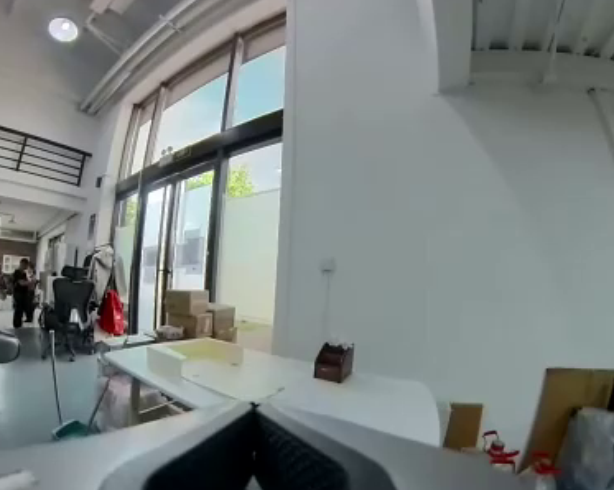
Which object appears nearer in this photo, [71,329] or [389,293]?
[389,293]

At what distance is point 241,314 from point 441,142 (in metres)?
2.065

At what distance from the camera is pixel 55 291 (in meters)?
1.854

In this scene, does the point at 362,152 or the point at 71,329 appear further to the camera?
the point at 71,329

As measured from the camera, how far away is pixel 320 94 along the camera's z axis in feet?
6.200

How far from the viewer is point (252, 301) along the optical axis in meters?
2.158

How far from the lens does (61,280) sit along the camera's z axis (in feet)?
6.219

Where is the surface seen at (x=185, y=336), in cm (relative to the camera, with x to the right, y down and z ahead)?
(-83.7, 62.9, 150.5)

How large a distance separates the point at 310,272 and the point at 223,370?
98.3cm

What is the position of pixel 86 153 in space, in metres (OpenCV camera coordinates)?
(-4.482, -2.139, 3.905)

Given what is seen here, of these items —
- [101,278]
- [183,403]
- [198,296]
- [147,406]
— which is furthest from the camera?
[101,278]

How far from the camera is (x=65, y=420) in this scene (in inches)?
36.71

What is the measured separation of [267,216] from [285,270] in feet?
2.404

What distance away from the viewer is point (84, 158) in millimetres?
3902

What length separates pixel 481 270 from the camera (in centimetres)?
127.2

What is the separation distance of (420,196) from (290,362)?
119.1 centimetres

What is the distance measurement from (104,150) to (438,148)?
17.112ft

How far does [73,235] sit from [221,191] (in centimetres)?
407.4

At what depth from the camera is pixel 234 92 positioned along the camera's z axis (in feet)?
9.044

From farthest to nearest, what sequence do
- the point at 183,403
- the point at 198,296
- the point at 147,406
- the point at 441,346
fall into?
the point at 198,296 > the point at 441,346 > the point at 147,406 > the point at 183,403

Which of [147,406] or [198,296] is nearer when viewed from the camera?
[147,406]

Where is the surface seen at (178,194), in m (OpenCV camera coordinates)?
(-1.595, -0.681, 2.882)

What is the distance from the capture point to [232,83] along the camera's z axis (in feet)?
9.064
